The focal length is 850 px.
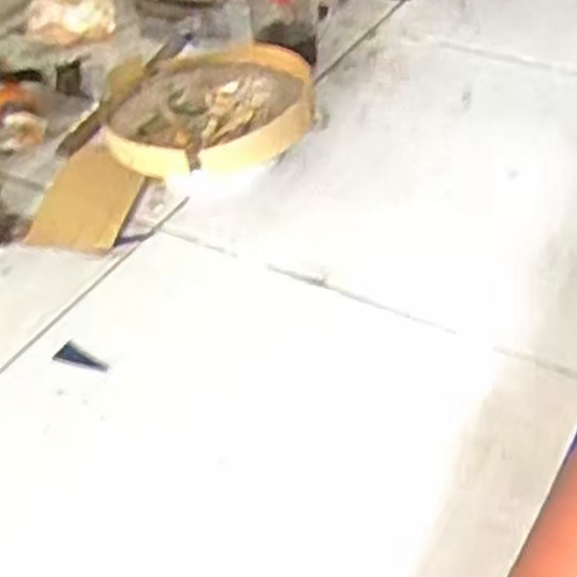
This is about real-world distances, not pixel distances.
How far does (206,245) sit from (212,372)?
0.132 m

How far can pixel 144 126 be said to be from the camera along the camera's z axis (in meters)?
0.746

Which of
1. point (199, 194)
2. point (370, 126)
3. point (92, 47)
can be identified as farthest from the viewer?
point (92, 47)

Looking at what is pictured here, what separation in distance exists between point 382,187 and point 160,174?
19.6cm

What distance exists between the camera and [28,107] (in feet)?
2.621

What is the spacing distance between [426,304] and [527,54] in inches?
15.60

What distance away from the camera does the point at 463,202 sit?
2.417ft

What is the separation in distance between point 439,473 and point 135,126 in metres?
0.414

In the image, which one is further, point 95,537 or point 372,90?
point 372,90

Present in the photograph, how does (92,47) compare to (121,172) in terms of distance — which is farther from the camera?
(92,47)

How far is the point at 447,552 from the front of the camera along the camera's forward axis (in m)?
0.491

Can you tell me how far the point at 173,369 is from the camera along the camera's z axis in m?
0.608

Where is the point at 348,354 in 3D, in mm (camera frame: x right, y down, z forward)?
(43, 48, 607)

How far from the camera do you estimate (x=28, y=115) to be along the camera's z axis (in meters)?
0.785

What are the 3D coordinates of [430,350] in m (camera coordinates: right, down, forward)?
(0.103, 0.045, 0.607)

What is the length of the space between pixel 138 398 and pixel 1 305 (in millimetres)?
157

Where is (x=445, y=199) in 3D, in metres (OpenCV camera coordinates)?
(0.136, -0.077, 0.735)

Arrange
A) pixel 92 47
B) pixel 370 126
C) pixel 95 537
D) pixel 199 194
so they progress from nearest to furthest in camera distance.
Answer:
pixel 95 537, pixel 199 194, pixel 370 126, pixel 92 47

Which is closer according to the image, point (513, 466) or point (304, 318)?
point (513, 466)

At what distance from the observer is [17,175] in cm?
79.5

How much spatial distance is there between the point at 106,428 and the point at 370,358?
18.9 cm

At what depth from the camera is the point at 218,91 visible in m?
0.781

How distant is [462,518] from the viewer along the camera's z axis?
0.503 m
